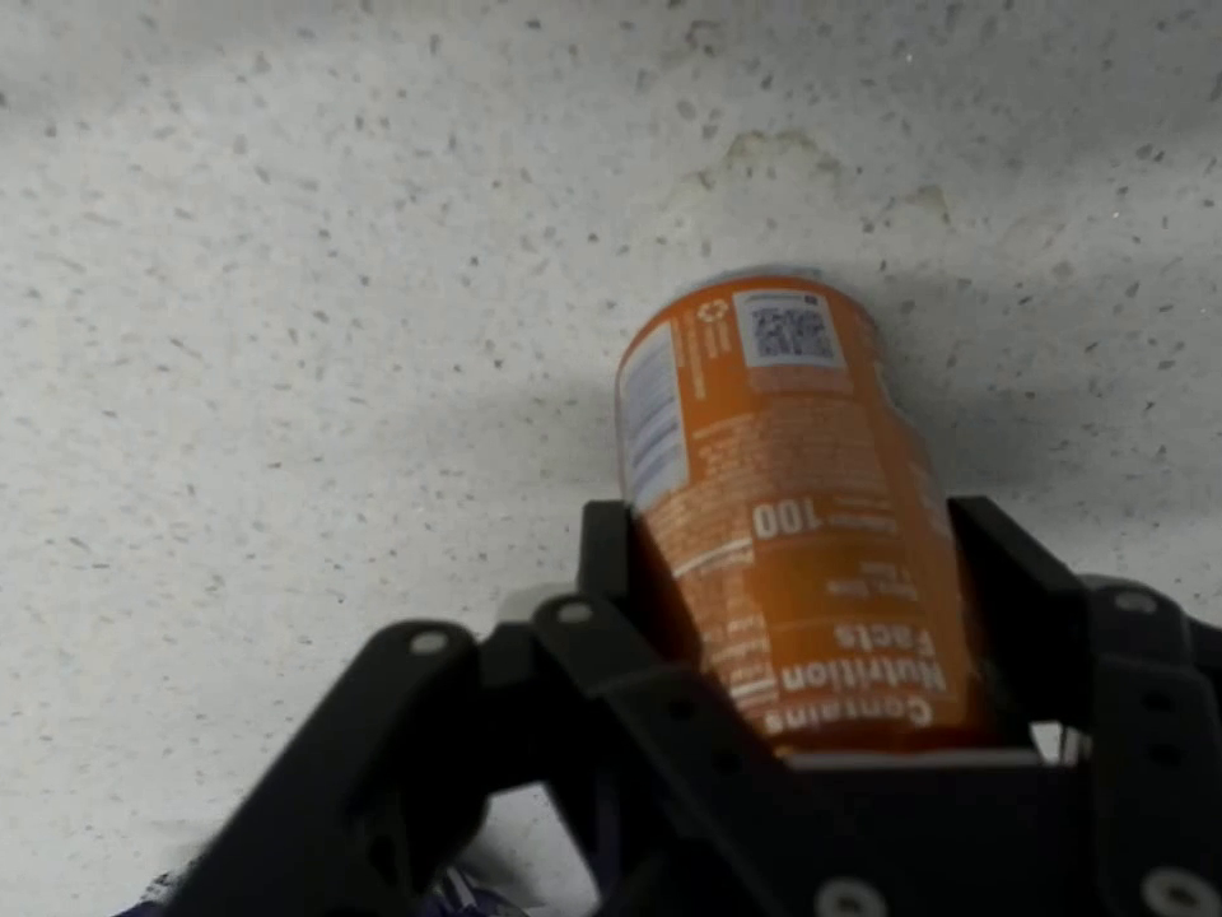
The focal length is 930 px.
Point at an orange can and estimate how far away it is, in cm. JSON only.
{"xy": [794, 510], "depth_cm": 13.1}
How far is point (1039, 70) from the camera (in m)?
0.154
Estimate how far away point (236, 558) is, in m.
0.223
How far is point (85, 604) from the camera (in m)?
0.232
